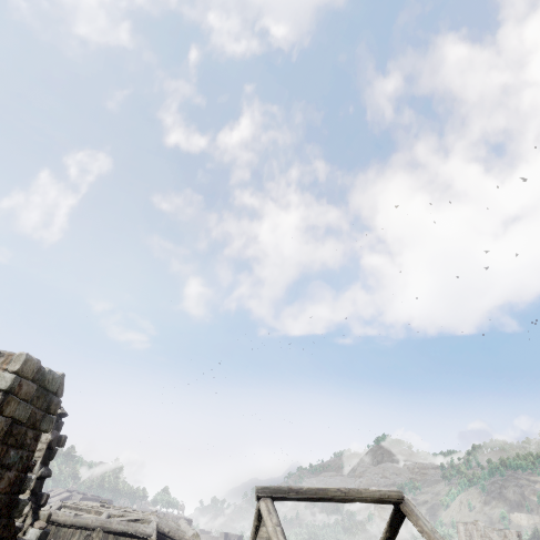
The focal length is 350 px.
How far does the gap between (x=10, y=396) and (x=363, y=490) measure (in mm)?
10895

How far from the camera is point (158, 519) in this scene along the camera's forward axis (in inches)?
762

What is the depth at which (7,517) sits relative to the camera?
766 centimetres

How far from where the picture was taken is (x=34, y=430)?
26.7ft

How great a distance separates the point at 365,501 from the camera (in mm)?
11818

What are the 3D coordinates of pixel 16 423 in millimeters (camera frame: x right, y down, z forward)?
(-5323, 3234, 7492)

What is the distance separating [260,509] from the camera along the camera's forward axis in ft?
37.5

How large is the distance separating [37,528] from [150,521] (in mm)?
8419

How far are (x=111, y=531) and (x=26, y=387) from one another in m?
11.4

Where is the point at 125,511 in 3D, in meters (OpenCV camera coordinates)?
(-8.29, 14.00, 20.45)

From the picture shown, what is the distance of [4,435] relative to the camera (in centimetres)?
723

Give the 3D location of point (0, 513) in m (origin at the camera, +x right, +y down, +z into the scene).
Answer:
(-5.63, 5.12, 7.45)

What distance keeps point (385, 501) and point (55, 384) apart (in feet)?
35.7

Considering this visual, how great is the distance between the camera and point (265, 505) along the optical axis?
11.1 meters

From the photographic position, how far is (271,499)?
449 inches

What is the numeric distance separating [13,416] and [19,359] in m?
1.16

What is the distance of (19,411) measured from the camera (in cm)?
747

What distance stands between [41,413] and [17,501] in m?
1.89
